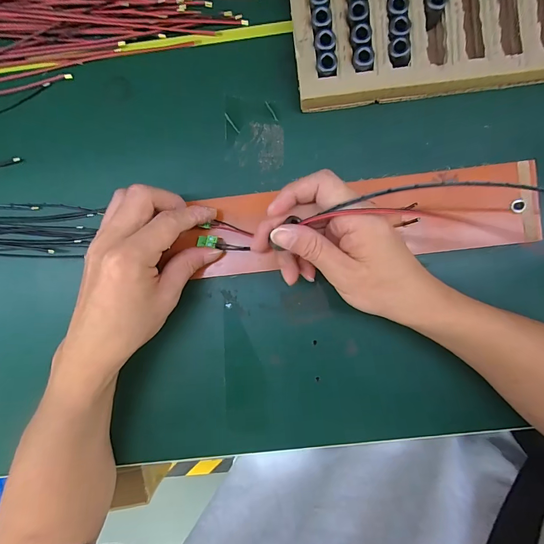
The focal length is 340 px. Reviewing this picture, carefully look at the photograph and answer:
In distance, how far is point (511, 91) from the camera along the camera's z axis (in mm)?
312

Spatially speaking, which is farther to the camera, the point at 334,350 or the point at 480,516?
the point at 334,350

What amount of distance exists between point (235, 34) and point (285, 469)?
16.19 inches

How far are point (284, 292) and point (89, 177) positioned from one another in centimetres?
21.5

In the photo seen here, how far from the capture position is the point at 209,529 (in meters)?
0.263

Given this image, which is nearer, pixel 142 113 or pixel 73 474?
pixel 73 474

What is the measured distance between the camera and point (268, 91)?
0.318m

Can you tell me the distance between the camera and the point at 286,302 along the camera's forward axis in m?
0.323

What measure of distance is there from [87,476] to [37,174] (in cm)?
27.7

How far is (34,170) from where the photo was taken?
325 millimetres

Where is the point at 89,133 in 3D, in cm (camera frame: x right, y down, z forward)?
(-17.4, -13.2, 32.6)

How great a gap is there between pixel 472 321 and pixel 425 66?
0.212 m

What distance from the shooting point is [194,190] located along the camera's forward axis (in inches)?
12.57

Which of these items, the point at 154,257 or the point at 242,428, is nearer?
the point at 154,257

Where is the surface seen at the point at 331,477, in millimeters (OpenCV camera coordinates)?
(50, 174, 288)

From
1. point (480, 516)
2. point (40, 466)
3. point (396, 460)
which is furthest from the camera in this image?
point (396, 460)

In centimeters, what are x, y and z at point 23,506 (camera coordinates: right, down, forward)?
(-19.9, 18.8, 27.3)

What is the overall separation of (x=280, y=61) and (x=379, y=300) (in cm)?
23.7

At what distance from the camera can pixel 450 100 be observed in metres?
0.313

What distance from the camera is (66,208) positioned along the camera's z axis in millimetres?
327

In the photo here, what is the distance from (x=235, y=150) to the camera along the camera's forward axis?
32.1 centimetres

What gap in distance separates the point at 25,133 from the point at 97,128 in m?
0.070

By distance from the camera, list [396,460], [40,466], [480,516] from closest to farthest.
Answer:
[480,516], [40,466], [396,460]
